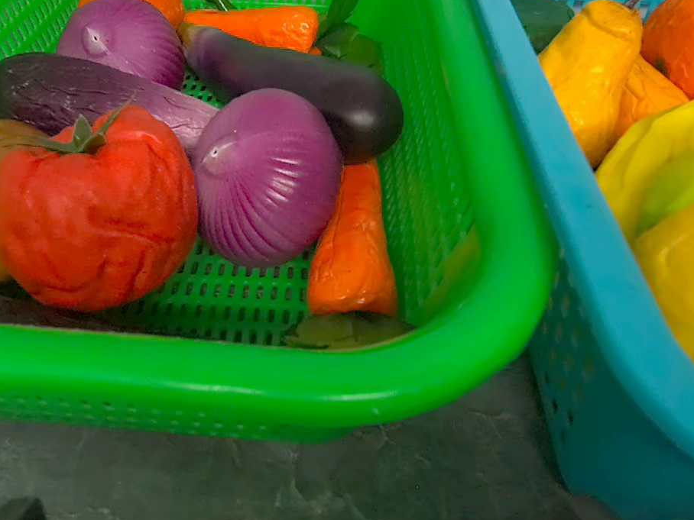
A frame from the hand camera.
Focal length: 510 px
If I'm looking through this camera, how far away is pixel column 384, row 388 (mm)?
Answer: 107 mm
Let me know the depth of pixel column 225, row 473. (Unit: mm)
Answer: 187 mm
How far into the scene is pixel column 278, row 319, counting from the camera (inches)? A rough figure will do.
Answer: 9 in
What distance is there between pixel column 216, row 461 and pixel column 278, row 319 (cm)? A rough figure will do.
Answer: 6 cm
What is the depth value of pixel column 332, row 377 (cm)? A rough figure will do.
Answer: 11 cm
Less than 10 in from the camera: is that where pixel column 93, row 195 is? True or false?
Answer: true
